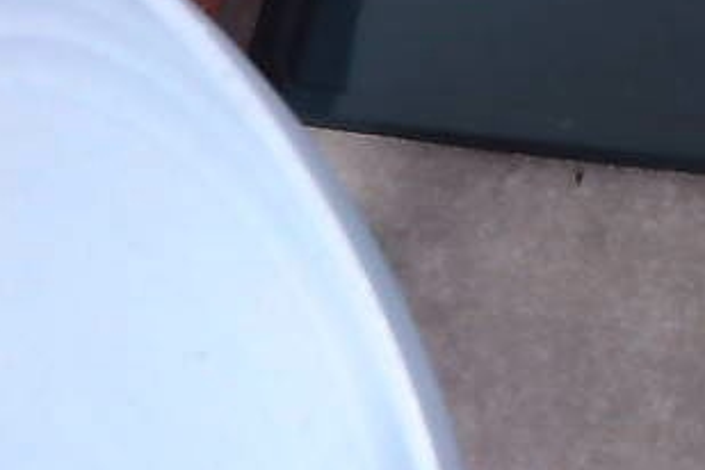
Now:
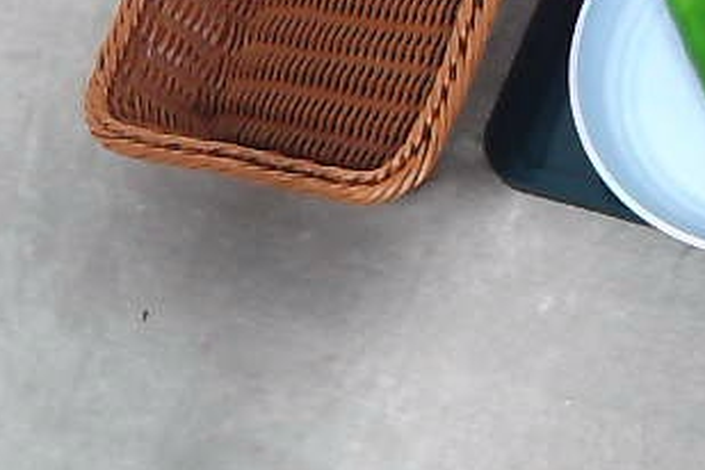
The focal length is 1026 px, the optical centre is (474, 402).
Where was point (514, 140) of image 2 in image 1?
[286, 67]
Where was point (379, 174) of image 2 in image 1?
hidden
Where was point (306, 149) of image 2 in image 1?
hidden
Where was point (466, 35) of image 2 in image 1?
out of view
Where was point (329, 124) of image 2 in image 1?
hidden
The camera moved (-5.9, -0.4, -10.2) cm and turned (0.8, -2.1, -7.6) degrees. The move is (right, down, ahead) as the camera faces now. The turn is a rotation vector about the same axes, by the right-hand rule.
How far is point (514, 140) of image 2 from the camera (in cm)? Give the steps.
In image 1: (286, 67)
Lens distortion: small
Corrected for the turn = (286, 67) rotated by (-0.8, 2.1, 7.6) degrees = (370, 65)
Parallax in x = 370 - 514 = -144 px
Pixels from centre = 370 - 474 = -104 px
Depth = (focal length × move right - pixels from centre × move ahead) / parallax = (1026 × (-5.9) - (-104) × (-10.2)) / (-144) = (-6053.4 - 1060.8) / (-144) = -7114.2 / (-144) = 49.4 cm
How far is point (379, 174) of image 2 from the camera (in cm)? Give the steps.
In image 1: hidden, so can't triangulate
Depth ≈ 43.4 cm
